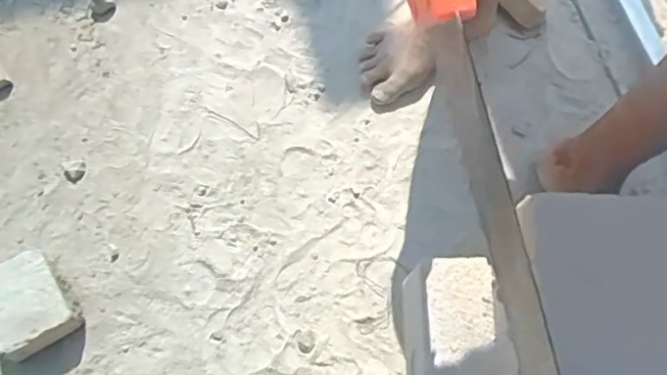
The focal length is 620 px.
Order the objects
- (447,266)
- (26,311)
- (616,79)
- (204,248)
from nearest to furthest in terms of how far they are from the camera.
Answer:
(447,266)
(26,311)
(204,248)
(616,79)

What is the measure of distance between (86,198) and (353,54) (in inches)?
16.50

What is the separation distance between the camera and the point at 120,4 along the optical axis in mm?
917

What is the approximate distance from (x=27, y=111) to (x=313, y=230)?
17.24 inches

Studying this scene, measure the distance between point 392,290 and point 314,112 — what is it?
0.27m

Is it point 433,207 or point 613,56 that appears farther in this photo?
point 613,56

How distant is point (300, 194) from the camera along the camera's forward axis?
822 mm

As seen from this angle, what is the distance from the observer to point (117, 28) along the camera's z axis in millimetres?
899

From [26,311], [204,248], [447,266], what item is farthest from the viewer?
[204,248]

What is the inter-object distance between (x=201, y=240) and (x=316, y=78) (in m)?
0.28

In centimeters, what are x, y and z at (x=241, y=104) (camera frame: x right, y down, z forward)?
(-12.9, -11.6, 86.1)

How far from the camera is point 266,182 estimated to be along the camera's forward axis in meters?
0.82

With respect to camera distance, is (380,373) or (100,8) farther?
(100,8)

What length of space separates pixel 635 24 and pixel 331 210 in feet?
1.75

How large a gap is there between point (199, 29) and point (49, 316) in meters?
0.45

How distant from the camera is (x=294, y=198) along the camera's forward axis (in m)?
0.82

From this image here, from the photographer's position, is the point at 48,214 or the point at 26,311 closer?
the point at 26,311

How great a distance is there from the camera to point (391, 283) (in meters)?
0.79

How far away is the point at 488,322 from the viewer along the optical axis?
0.46 metres

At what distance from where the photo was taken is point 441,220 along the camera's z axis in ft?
2.65

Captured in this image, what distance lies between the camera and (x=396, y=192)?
2.714 feet

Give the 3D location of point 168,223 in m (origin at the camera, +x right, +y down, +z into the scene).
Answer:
(-0.214, 0.047, 0.805)

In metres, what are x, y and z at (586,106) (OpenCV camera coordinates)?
(0.360, -0.116, 0.877)
